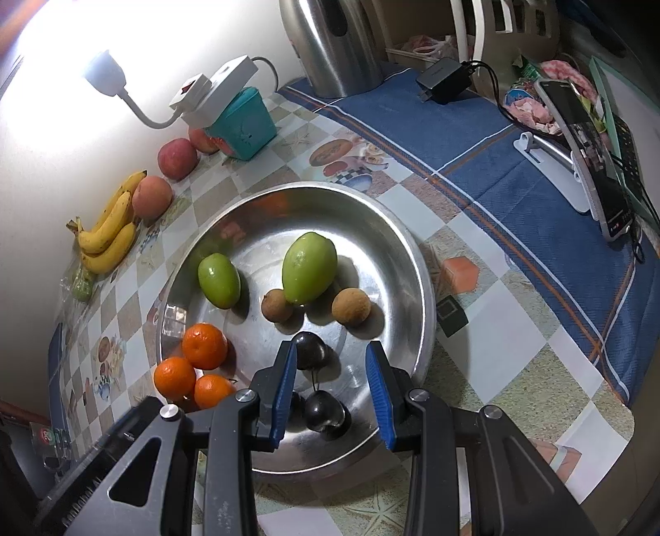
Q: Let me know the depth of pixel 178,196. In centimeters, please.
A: 33.5 cm
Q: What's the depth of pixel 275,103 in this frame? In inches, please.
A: 14.4 in
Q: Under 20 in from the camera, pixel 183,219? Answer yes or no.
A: yes
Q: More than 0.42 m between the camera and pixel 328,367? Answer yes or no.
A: no
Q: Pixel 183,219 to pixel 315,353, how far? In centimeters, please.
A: 27.0 cm
